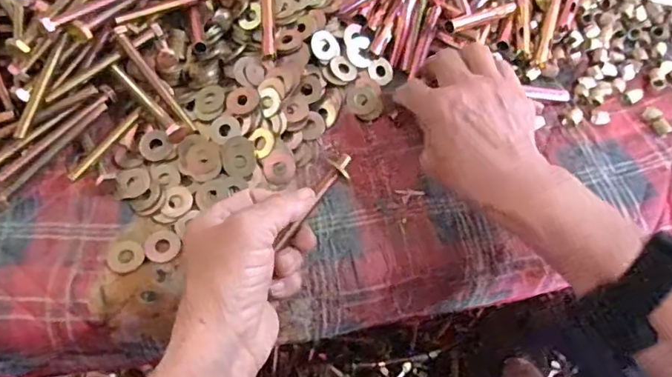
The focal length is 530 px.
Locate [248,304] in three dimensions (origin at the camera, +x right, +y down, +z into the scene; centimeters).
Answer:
(-4.7, 6.1, 28.8)

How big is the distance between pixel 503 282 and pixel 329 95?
19.6 centimetres

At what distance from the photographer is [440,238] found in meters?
0.393

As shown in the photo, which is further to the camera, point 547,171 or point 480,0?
point 480,0

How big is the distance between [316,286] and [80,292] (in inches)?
6.25

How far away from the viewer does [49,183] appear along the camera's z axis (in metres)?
0.398

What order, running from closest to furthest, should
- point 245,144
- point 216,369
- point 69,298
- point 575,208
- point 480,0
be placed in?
point 216,369 → point 575,208 → point 69,298 → point 245,144 → point 480,0

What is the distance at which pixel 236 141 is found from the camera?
1.327 feet

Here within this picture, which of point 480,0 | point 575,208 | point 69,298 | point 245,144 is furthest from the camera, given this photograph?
point 480,0

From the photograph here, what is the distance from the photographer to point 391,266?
38.6cm

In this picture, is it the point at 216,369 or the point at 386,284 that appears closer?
the point at 216,369

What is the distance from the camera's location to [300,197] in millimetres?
329

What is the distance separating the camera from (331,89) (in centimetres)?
43.5

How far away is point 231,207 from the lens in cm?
33.5

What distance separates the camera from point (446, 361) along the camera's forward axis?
70.4cm

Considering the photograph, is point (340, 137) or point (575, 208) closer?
point (575, 208)

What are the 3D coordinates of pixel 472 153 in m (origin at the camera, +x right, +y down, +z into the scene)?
(0.087, -0.023, 0.346)

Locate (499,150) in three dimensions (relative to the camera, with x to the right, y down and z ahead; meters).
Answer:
(0.103, -0.025, 0.342)

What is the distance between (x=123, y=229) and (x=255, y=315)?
0.486 feet

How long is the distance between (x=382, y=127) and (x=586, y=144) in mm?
162

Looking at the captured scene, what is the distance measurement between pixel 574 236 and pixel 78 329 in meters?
0.317

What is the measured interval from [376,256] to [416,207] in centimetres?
4.9

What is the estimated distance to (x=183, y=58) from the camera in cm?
43.3
